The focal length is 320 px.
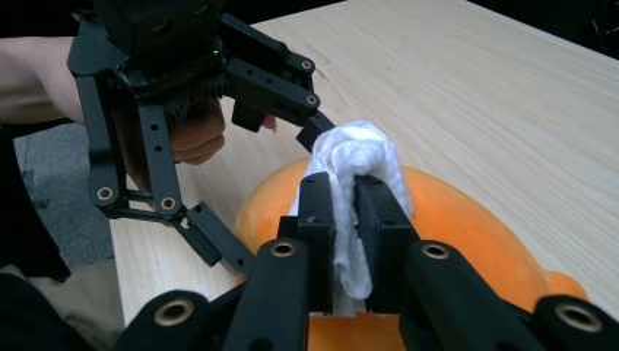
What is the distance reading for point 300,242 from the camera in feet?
0.23

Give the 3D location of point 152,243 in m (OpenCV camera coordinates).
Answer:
(-0.121, 0.053, 0.244)

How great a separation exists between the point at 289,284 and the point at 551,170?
314 millimetres

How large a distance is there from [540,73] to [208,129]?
0.41 meters

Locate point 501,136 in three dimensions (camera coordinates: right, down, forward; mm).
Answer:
(190, -38, 312)

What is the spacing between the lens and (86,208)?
3.707 ft

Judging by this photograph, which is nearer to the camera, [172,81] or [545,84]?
[172,81]

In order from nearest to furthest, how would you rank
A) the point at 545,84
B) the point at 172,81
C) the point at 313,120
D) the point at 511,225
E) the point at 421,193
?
the point at 421,193 < the point at 172,81 < the point at 313,120 < the point at 511,225 < the point at 545,84

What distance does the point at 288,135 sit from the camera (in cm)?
32.5

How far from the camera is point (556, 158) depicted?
0.29 m

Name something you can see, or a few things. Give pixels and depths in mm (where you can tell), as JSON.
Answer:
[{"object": "toy", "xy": [454, 225], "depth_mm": 108}, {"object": "bunched white tissue", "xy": [358, 154]}]

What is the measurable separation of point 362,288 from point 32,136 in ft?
6.05

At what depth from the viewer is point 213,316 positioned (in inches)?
2.28

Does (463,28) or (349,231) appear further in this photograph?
(463,28)

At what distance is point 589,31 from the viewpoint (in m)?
1.37

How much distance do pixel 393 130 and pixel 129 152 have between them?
0.807ft

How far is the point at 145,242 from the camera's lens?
0.24 metres

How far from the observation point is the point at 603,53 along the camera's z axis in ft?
4.62
